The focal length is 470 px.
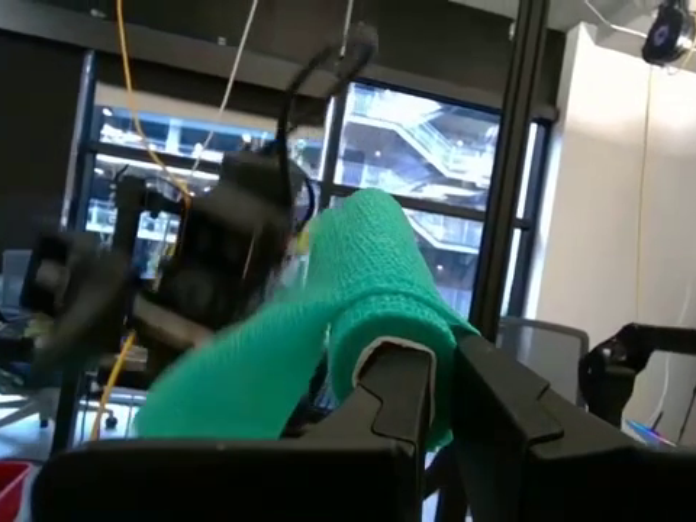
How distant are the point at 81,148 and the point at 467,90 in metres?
2.72

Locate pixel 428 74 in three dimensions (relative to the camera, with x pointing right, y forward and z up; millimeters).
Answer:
(592, 3395, 1360)

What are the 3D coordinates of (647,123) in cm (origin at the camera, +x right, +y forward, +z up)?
(216.1, 321.7, 99.0)

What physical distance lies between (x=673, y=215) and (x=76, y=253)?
382.2 centimetres

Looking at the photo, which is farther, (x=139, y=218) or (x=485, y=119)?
(x=485, y=119)

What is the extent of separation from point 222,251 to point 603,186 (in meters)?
3.56

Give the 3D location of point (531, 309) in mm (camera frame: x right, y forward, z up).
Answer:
(1327, 3290, -352)

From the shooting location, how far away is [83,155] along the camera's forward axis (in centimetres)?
329.9

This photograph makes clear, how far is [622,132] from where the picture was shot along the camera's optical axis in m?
3.24

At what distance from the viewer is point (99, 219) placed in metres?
3.33

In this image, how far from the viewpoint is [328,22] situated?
3390 millimetres

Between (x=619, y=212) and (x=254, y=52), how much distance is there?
2.84 meters

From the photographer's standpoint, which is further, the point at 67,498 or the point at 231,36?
the point at 231,36

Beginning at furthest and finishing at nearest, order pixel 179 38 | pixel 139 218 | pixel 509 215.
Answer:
pixel 179 38
pixel 139 218
pixel 509 215

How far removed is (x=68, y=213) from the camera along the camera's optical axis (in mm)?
3222

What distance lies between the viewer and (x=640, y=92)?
3.24 m

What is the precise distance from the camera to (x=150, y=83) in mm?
3337

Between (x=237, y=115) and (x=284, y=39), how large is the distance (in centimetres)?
63.3

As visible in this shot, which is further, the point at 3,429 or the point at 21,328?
the point at 3,429

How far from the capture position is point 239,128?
11.092 feet

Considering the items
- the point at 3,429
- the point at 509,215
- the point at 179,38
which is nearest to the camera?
the point at 509,215

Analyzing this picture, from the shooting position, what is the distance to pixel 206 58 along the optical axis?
130.79 inches

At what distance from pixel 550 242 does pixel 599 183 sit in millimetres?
559
